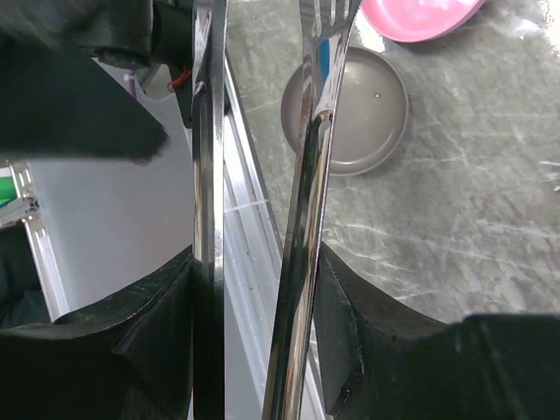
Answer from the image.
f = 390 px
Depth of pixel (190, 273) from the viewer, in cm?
That's 11.2 centimeters.
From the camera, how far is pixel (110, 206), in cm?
It's roughly 58.7 centimeters from the lens.
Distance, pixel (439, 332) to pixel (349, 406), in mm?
It's about 39 millimeters.
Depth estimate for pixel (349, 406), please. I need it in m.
It's roughly 0.072 meters from the lens.
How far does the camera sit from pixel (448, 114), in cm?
31.9 centimeters from the camera.
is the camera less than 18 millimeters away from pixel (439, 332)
No
